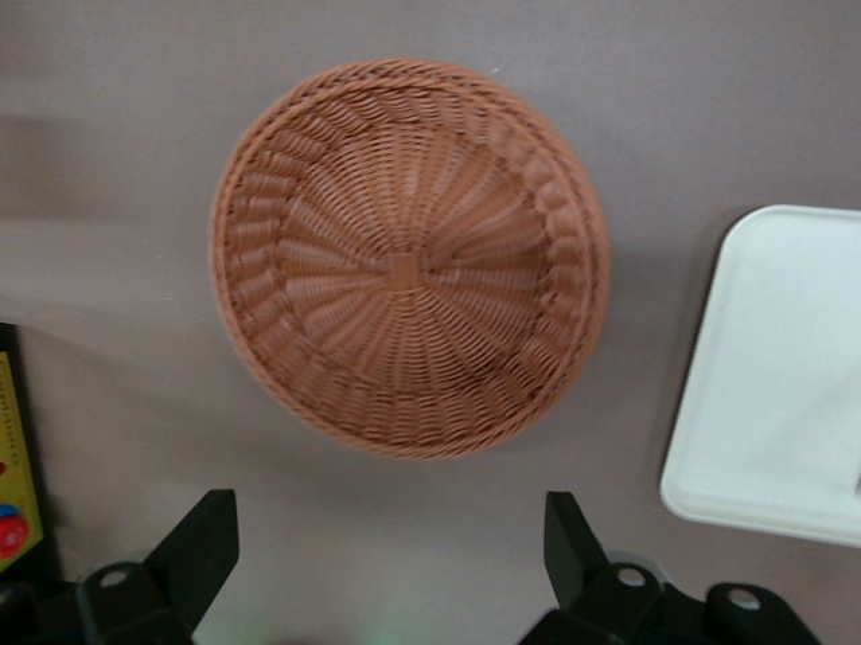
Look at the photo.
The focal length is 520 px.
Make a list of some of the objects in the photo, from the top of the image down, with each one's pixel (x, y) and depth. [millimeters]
brown wicker basket: [408, 255]; 412 mm
white plastic tray: [767, 434]; 423 mm

